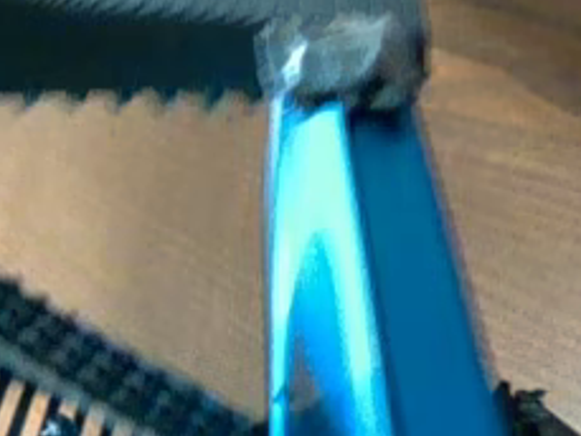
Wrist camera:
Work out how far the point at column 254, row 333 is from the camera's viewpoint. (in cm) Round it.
28
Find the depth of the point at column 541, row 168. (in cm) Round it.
21
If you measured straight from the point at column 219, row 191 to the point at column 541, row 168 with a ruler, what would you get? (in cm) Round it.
13
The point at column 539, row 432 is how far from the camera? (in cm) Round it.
8
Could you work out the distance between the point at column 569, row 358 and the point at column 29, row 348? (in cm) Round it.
13
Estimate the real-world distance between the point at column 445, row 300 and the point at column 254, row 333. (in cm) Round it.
23
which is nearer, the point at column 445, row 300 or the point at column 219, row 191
point at column 445, row 300
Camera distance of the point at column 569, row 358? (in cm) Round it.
20
